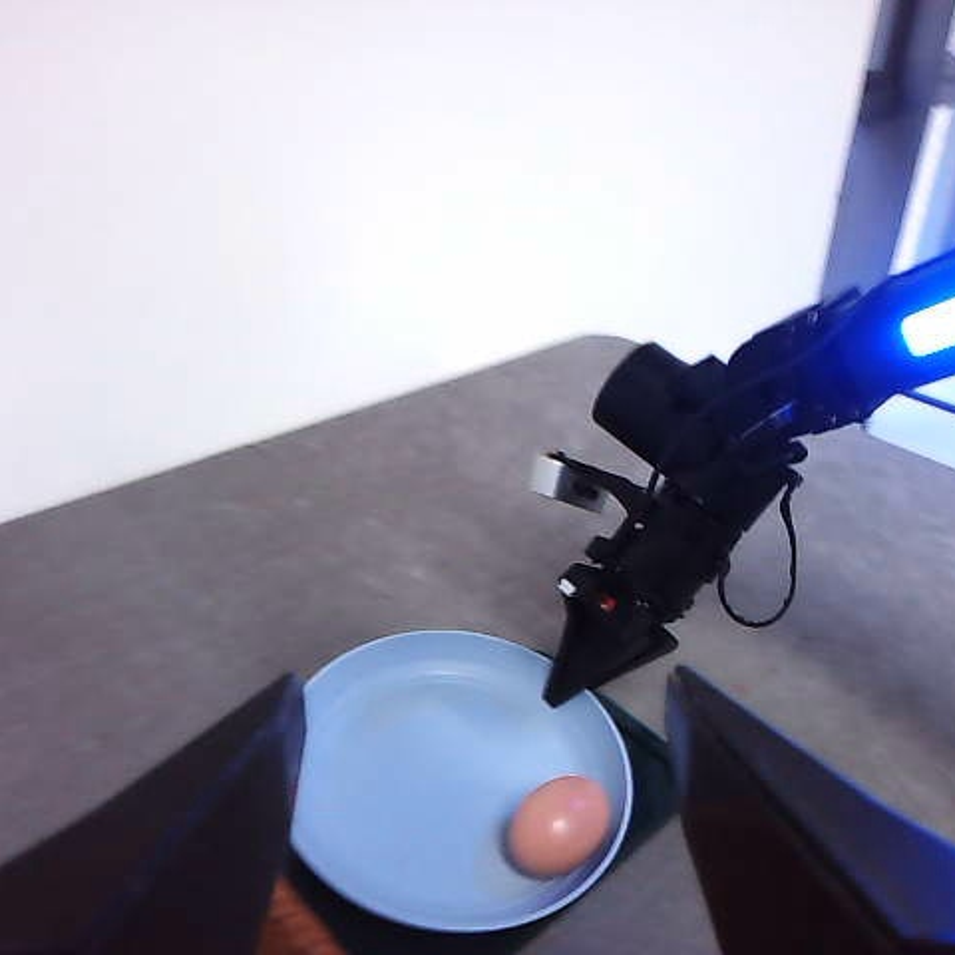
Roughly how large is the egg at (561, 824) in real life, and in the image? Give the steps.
Physical size ≈ 6.5 cm
Endpoints: (509, 859), (605, 795)
Size in the image = √((605 - 509)² + (859 - 795)²) = 115 px
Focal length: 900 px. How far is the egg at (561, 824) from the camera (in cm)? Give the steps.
Depth = focal length · physical size / size in the image = 900 · 6.5 / 115 = 50.9 cm
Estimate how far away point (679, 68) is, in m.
1.11
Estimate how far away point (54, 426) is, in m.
0.77
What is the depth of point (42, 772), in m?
0.55
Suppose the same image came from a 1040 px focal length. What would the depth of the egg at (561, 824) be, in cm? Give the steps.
Depth = focal length · physical size / size in the image = 1040 · 6.5 / 115 = 58.8 cm
